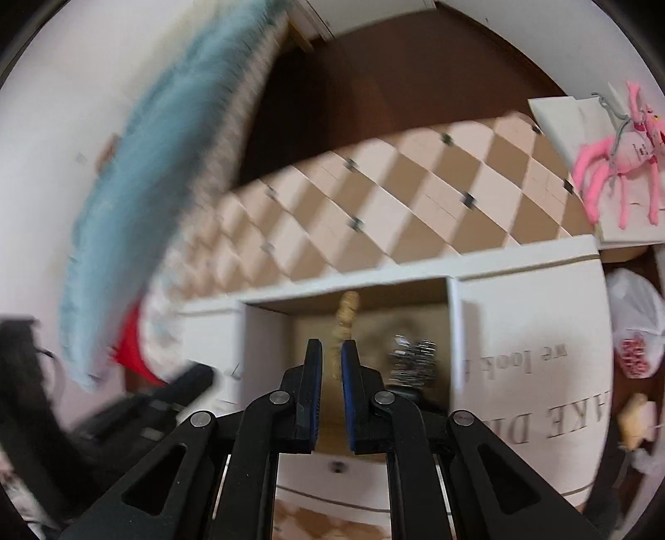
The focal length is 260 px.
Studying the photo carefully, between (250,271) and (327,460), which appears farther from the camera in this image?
(250,271)

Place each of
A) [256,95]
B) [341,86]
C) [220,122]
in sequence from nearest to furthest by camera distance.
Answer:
1. [220,122]
2. [256,95]
3. [341,86]

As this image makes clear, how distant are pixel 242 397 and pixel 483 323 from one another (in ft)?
0.711

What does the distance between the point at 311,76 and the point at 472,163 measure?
1.509 meters

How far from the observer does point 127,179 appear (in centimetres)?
35.0

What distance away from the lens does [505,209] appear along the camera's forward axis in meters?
0.194

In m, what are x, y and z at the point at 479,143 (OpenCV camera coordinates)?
(0.164, -0.153, 0.216)

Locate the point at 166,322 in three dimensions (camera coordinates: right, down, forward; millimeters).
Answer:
(-294, 71, 387)

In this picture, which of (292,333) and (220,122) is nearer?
(292,333)

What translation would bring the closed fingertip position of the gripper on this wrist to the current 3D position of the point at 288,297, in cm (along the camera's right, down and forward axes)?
(-3.5, -2.4, 7.3)

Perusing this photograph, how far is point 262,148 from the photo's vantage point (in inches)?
45.53

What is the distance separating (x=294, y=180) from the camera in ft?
1.075

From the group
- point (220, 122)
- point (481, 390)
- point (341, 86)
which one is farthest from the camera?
point (341, 86)

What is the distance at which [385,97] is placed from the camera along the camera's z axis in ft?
2.885

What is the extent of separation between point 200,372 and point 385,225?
0.688ft

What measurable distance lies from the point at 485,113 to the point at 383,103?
1.407 feet

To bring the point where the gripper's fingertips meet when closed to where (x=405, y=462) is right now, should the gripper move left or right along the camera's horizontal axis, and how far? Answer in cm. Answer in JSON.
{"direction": "right", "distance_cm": 1.7}

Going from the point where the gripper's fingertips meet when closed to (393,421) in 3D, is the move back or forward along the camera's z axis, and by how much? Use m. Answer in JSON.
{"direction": "back", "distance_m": 0.065}

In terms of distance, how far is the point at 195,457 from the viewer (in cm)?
4.6

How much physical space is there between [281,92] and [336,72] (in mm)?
391

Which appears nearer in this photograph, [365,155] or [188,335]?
[365,155]

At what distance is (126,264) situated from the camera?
13.95 inches

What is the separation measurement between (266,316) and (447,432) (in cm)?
20.9

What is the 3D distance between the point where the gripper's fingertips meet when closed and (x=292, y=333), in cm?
14.7

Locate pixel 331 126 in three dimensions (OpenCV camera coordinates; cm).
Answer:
(0.4, -68.3, 97.6)

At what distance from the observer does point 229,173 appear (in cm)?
51.2

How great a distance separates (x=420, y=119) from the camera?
779 mm
